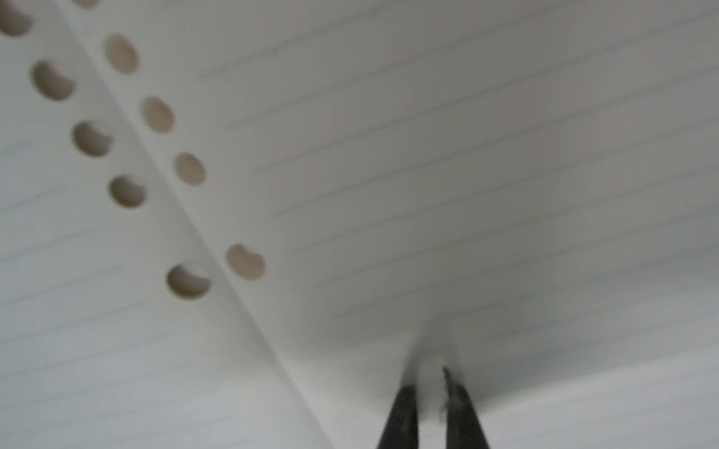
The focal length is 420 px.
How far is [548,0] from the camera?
0.054 m

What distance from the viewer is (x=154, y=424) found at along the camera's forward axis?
0.112 meters

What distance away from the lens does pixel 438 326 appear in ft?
0.287

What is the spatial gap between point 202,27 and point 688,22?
0.240 feet

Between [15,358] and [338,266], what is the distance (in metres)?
0.073

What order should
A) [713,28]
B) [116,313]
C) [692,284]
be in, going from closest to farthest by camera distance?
[713,28], [692,284], [116,313]

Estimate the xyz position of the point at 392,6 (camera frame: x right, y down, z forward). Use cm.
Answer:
(0.5, -3.1, 6.0)

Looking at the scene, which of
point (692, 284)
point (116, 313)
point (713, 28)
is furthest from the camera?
point (116, 313)

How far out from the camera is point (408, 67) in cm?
6.3

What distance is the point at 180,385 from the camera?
0.106 m

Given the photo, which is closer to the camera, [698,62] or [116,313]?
[698,62]

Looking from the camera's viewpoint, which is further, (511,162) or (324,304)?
(324,304)

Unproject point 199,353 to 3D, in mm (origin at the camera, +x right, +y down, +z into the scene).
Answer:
(-33, 25, 100)

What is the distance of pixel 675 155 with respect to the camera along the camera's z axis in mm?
61

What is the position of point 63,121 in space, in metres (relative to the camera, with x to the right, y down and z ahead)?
(-0.048, -0.016, 0.076)

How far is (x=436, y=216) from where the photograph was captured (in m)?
0.075

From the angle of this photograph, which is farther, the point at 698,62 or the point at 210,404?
the point at 210,404

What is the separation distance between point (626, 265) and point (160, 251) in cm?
8.8

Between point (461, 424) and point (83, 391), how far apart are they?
0.084 meters

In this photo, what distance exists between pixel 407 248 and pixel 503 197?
20 mm

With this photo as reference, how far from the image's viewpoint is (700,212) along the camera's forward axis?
6.5 centimetres

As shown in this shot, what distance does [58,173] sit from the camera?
0.082 metres

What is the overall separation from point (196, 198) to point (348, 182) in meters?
0.028
